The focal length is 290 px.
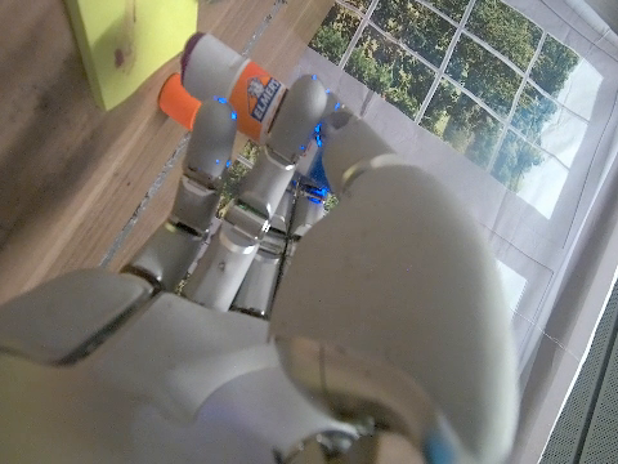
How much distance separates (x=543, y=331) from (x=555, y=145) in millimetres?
401

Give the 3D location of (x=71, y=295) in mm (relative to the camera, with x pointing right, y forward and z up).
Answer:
(-52, 61, -13)

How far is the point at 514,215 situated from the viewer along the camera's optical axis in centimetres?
65.6

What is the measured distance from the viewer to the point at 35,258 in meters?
0.15

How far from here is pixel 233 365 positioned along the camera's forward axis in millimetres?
58

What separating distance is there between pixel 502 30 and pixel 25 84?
2.918 ft

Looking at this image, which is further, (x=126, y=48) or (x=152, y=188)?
(x=152, y=188)

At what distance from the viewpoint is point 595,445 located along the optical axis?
951mm

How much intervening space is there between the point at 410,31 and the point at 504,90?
0.825ft

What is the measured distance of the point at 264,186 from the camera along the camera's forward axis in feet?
0.38

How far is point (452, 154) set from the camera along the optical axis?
0.64m

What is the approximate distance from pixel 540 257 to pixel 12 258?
0.85 metres

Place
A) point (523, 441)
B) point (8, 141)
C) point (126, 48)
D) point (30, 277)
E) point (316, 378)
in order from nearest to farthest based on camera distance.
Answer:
point (316, 378)
point (8, 141)
point (126, 48)
point (30, 277)
point (523, 441)

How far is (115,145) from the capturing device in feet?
0.56

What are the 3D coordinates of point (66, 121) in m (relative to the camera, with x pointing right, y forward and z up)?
(-0.108, 0.128, 0.045)

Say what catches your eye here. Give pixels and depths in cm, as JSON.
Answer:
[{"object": "yellow sticky note", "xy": [125, 47], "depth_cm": 13.0}, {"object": "glue stick", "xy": [224, 79], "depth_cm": 12.0}]

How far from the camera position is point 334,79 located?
0.59 meters

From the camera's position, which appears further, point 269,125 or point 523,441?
point 523,441
